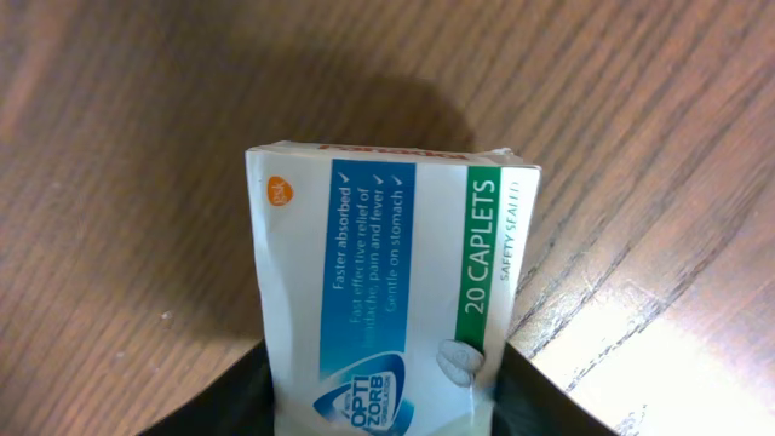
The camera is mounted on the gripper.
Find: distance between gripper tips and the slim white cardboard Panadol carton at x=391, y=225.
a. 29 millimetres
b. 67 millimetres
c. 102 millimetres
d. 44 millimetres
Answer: d.
